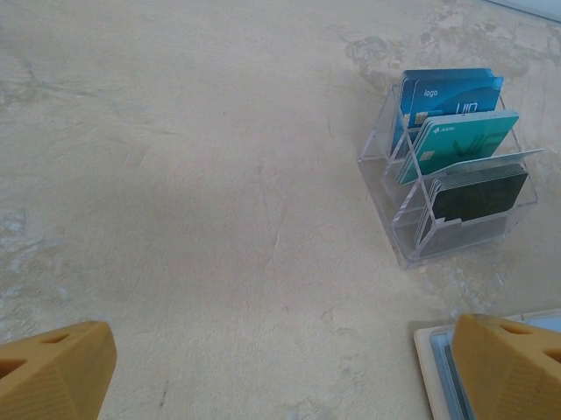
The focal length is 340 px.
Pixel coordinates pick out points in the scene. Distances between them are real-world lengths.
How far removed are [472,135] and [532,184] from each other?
0.127 meters

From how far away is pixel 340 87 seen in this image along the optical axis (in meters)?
0.311

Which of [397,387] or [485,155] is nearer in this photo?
[397,387]

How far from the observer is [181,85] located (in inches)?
10.48

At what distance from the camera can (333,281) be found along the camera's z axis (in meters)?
0.234

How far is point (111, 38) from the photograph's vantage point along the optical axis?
26.7 centimetres

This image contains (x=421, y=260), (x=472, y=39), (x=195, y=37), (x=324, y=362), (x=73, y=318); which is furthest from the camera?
(x=472, y=39)

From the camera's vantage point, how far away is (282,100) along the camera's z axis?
0.287 meters

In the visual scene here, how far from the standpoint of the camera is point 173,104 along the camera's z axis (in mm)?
258

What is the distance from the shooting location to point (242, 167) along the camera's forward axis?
25.1 cm

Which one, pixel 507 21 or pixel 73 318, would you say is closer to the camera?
pixel 73 318

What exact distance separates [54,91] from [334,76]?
0.742 ft

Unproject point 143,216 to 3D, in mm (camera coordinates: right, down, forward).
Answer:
(-86, 6, 218)

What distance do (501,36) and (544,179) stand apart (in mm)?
206

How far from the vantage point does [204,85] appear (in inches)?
10.73

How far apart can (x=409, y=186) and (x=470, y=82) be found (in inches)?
3.43

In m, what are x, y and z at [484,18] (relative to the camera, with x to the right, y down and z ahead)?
(0.262, -0.239, 0.426)
